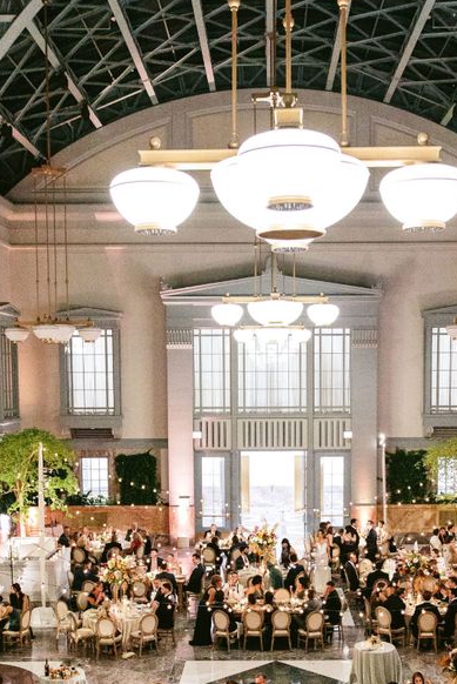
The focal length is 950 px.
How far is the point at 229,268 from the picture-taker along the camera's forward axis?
84.0 feet

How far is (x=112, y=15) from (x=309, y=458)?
11.7 metres

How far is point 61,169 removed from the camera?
15.5 meters

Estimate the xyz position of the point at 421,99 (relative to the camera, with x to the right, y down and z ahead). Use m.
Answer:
(4.95, -6.16, 25.14)

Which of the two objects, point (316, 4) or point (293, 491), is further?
point (293, 491)

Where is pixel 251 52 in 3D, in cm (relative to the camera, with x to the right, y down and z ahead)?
(61, -712, 2468)

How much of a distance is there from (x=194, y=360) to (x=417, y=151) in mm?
21536

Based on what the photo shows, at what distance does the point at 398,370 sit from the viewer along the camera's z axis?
25574mm

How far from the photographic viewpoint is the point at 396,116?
25.6 meters

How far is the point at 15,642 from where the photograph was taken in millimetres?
15674

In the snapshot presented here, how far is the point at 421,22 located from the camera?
1913cm

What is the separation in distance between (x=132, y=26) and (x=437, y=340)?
10894 millimetres

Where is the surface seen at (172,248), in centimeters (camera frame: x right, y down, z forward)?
(-147, -241, 2561)

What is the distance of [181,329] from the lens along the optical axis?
25.0 m

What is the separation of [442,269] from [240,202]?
23.2 metres

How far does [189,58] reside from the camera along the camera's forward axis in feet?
79.9

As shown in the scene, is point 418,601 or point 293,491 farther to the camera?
point 293,491

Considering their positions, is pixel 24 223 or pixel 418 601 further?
pixel 24 223

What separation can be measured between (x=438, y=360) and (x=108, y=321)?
8888 millimetres

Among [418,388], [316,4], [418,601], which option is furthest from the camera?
[418,388]

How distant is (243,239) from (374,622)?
13.0 m

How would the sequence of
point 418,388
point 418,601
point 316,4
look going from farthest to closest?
point 418,388
point 316,4
point 418,601

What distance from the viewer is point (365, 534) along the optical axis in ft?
76.2
